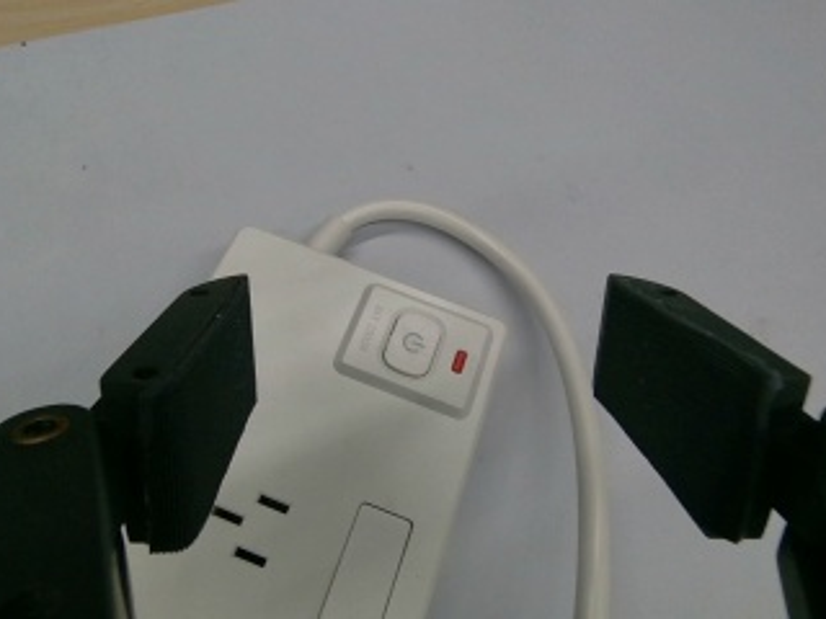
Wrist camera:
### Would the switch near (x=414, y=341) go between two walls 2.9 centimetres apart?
yes

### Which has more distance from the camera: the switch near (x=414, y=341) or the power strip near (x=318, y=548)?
switch

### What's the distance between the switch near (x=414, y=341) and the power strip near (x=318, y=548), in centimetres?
5.8

